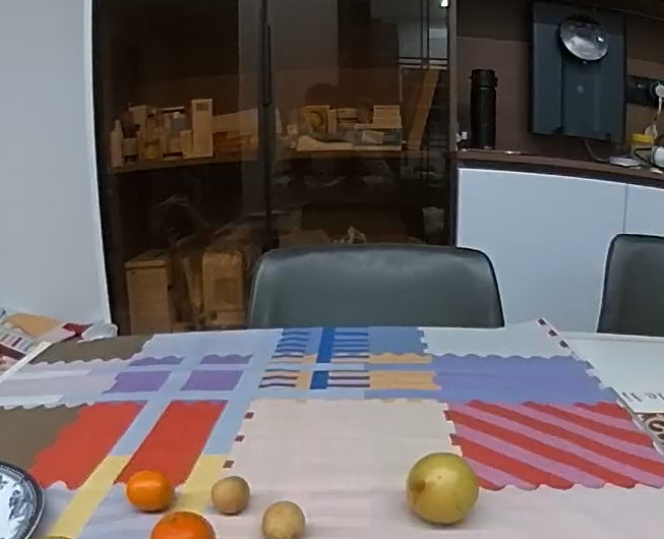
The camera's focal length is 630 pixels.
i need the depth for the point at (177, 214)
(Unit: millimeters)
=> 1585 mm
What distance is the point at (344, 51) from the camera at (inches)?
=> 60 in
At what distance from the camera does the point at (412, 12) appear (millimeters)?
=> 1484 mm
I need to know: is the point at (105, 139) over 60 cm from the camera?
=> Yes
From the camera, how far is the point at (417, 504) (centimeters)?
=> 38 cm
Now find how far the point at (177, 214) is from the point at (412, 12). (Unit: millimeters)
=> 777 mm
